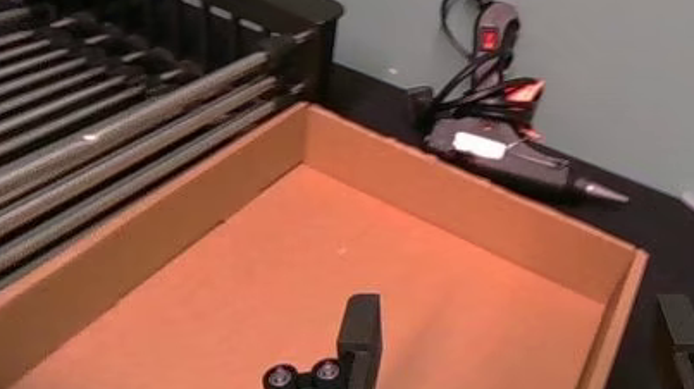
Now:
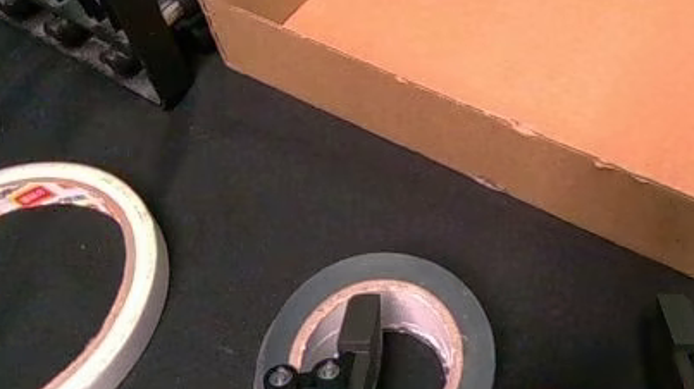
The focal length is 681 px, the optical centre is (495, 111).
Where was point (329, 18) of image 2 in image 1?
[93, 362]
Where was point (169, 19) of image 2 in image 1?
out of view
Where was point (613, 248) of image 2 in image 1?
out of view
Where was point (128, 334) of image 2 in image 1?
out of view
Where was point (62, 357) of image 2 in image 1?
out of view
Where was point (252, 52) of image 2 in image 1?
out of view
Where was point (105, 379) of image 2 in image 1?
out of view
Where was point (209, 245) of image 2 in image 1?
out of view
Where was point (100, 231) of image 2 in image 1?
out of view
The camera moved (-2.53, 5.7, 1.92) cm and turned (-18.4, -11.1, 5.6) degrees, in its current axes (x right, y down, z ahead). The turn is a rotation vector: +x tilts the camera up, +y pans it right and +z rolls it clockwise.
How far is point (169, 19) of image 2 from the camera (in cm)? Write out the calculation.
In image 1: out of view, so can't triangulate
Estimated depth ≈ 23.9 cm
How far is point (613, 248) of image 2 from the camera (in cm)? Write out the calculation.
In image 1: out of view, so can't triangulate
Estimated depth ≈ 21.6 cm
